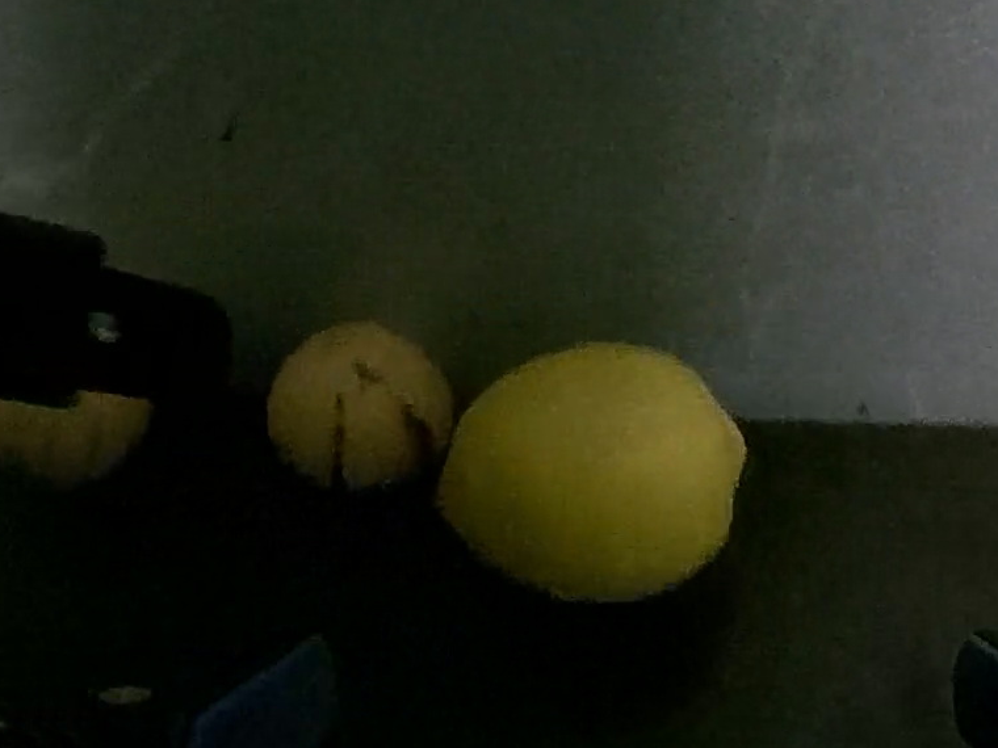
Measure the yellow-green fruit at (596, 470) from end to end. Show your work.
Physical span ≈ 5.7 cm
Edges: (453, 440), (731, 499)
Span in pixels = sqrt((731 - 453)^2 + (499 - 440)^2) = 284 px
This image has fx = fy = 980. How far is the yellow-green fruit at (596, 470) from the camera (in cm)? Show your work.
Distance from the camera = focal length * physical span / span in pixels = 980 * 5.7 / 284 = 19.7 cm
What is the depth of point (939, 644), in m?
0.194
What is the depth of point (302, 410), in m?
0.223
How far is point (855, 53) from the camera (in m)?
0.185
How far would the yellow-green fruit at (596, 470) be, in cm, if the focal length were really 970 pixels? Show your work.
Distance from the camera = focal length * physical span / span in pixels = 970 * 5.7 / 284 = 19.5 cm
